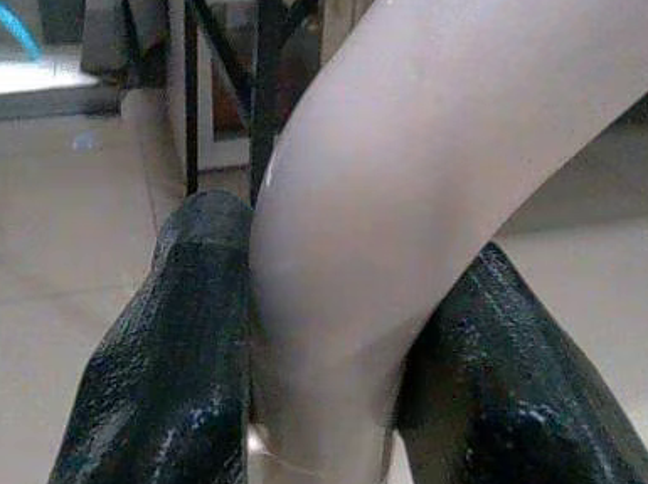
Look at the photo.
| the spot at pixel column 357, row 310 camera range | 7cm. |
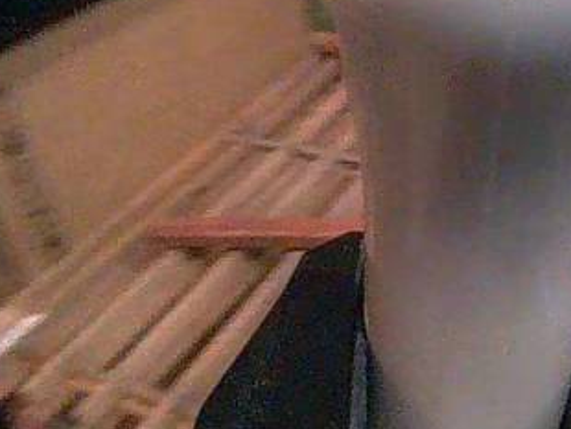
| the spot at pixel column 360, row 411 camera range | 6cm. |
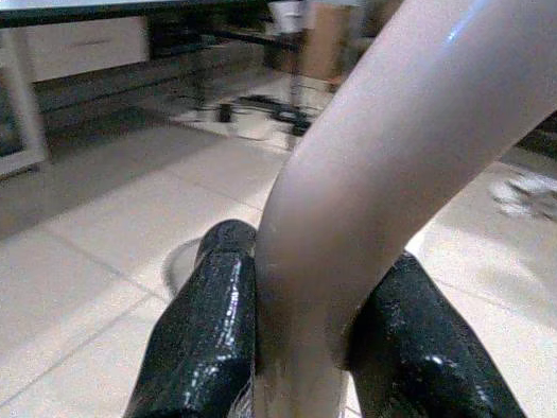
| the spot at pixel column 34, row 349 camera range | 89cm. |
